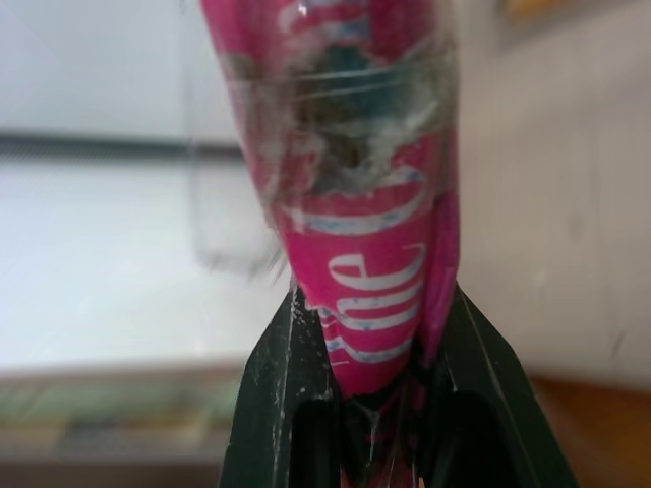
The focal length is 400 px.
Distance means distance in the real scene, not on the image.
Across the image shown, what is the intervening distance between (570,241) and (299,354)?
0.298 meters

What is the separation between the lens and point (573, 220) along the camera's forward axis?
0.964 feet

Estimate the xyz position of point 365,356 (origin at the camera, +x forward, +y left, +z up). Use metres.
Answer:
(0.060, -0.006, -0.017)

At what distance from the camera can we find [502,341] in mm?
68

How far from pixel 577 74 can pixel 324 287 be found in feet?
1.022

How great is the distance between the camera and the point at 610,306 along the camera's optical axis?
27.7cm

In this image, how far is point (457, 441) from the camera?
0.062 m

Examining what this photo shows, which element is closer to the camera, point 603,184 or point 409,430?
point 409,430

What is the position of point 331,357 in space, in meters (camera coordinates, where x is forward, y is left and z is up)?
(0.063, -0.001, -0.017)

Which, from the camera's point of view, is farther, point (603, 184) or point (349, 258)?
point (603, 184)

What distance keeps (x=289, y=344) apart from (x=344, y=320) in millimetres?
12

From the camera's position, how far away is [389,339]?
5.9cm

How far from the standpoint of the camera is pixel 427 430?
0.215 feet

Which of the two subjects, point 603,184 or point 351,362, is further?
point 603,184

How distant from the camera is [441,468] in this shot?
0.064 meters

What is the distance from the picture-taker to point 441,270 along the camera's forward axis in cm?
6.1

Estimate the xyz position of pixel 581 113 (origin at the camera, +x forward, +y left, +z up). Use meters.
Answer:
(0.281, -0.180, 0.093)

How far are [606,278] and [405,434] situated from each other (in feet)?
0.909

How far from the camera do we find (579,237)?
29.1cm
